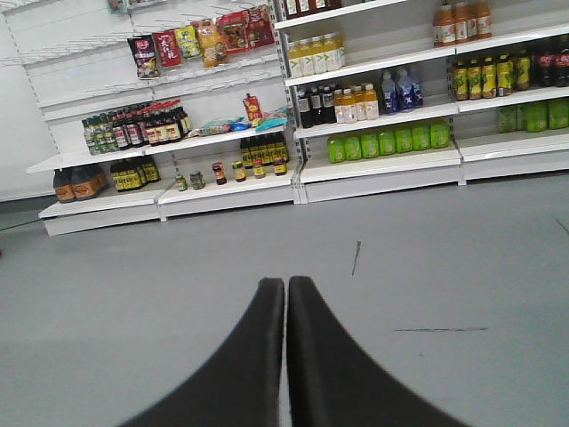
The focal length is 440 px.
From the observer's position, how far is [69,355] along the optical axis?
171.4 centimetres

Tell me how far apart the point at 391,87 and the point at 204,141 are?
110.9cm

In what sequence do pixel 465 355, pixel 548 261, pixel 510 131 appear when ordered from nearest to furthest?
1. pixel 465 355
2. pixel 548 261
3. pixel 510 131

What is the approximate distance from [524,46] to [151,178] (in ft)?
7.988

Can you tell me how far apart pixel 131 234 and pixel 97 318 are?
2.953 ft

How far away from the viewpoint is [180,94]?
2902 millimetres

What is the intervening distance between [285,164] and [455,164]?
0.973 meters

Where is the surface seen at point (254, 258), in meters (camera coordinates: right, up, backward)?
(-0.130, -0.276, -2.115)

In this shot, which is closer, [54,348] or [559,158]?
[54,348]

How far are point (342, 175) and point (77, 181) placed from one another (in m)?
1.815

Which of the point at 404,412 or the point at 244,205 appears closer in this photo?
the point at 404,412

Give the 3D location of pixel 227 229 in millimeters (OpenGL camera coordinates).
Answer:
(-310, -165, -2500)

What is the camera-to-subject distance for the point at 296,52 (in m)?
2.367

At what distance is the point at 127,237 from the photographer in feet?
8.876

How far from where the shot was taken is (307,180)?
8.377 ft

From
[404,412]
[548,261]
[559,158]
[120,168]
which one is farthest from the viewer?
[120,168]

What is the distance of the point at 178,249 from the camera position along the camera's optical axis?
239.1cm

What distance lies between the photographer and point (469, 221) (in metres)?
2.020

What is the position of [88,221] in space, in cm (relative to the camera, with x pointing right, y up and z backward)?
(-129.1, -14.0, -296.9)

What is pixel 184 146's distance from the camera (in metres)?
2.656

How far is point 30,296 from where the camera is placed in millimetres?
2253

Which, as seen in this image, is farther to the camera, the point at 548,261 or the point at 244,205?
the point at 244,205

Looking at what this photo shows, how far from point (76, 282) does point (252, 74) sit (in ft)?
5.147
